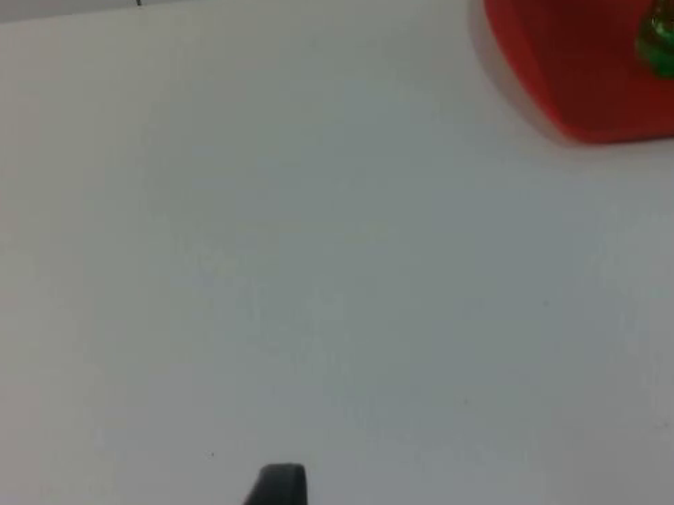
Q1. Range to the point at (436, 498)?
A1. 0.418 meters, roughly.

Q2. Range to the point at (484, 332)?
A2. 0.487 meters, roughly.

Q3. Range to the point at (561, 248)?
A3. 0.528 meters, roughly.

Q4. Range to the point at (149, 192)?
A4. 0.584 meters, roughly.

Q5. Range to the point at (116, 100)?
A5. 0.659 meters, roughly.

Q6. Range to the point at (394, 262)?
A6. 0.528 meters, roughly.

